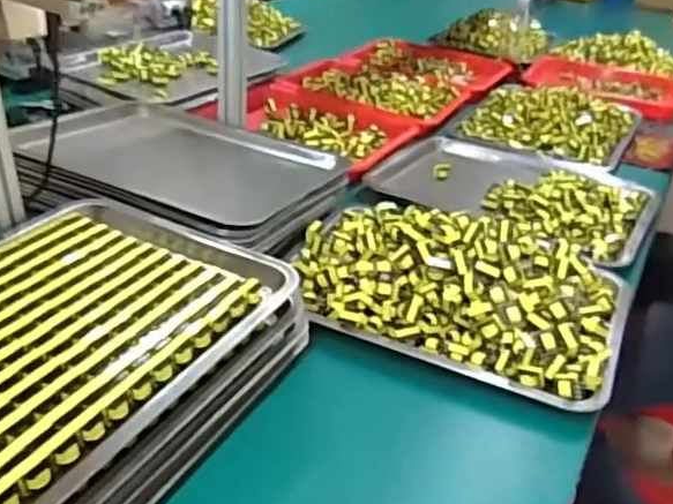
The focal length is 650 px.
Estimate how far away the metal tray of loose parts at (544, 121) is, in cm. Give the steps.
Edges: (467, 111), (629, 143)
True span ≈ 30.0 cm
Apparent span = √((629 - 467)² + (143 - 111)²) = 165 px
Distance = focal length · true span / apparent span = 650 · 30.0 / 165 = 118.2 cm
